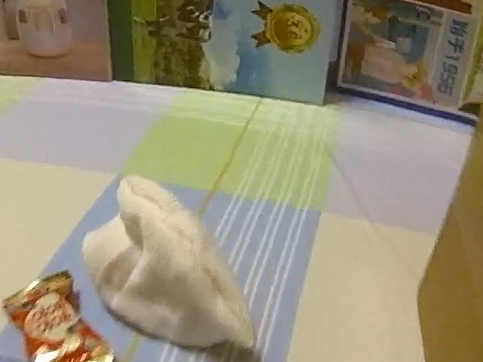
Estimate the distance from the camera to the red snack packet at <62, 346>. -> 24.1 centimeters
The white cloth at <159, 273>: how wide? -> 8.3 centimeters
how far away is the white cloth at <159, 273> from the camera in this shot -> 23.2 centimeters
